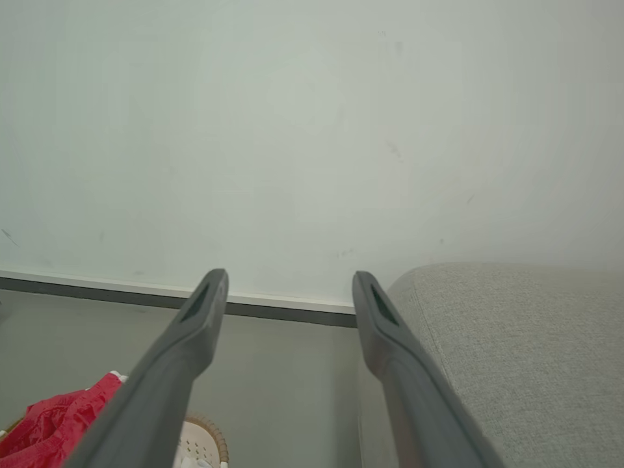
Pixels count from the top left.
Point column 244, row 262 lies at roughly 0.726 meters from the camera.
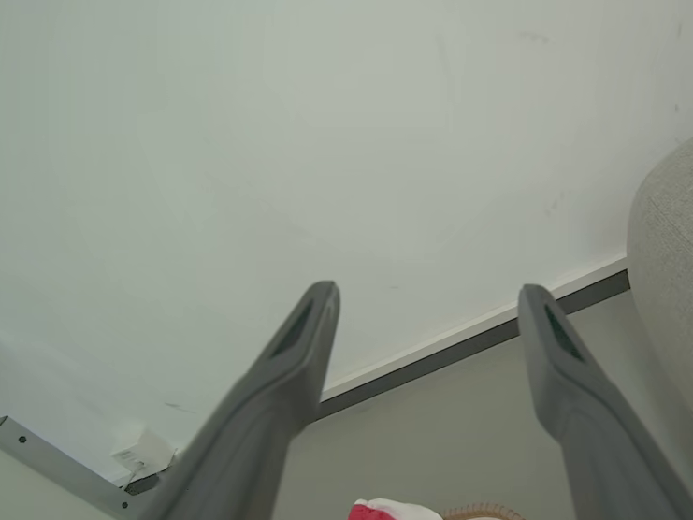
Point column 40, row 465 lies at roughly 0.876 meters from the camera.
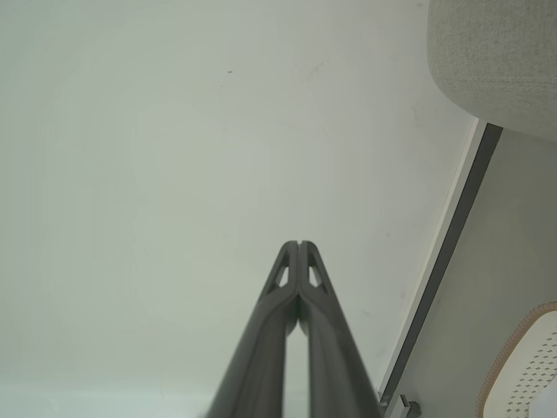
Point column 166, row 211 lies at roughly 0.690 meters from the camera.
